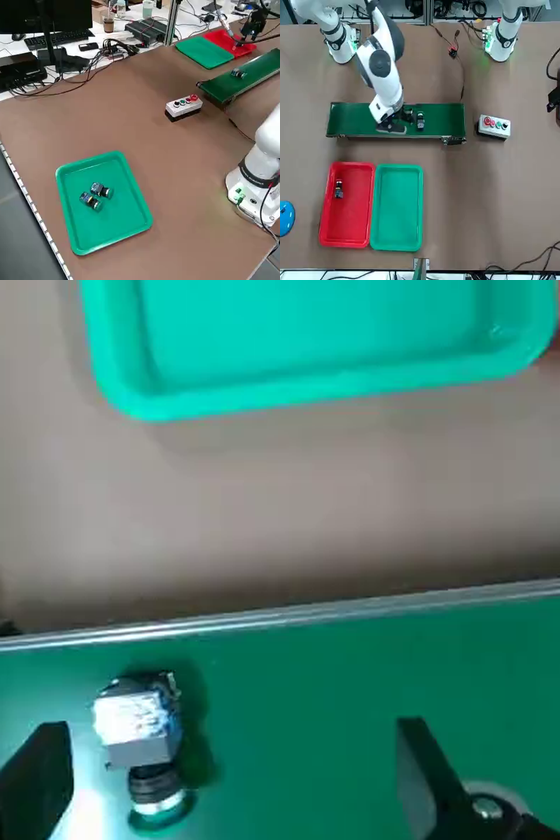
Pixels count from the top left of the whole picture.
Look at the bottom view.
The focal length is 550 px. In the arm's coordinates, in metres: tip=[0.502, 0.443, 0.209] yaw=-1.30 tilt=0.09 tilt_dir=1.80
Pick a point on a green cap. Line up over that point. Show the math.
Green cap: pixel (162, 817)
Spot straight below the gripper: (284, 579)
Error right in the picture ≈ -0.061 m
Error up in the picture ≈ -0.115 m
Picture right, in the arm's axes = (cos(yaw), sin(yaw)) = (cos(-1.30), sin(-1.30)) = (0.267, -0.964)
Picture up, in the arm's axes = (-sin(yaw), cos(yaw)) = (0.964, 0.267)
Move = error right × picture right + error up × picture up = -0.061 × (0.267, -0.964) + (-0.115) × (0.964, 0.267) = (-0.127, 0.028) m
Goal = tip + move = (0.502, 0.443) + (-0.127, 0.028) = (0.375, 0.471) m
Distance to move = √((-0.127)² + 0.028²) = 0.130 m
Lined up before the move (within 0.02 m)? 0.130 ≥ 0.02, so no
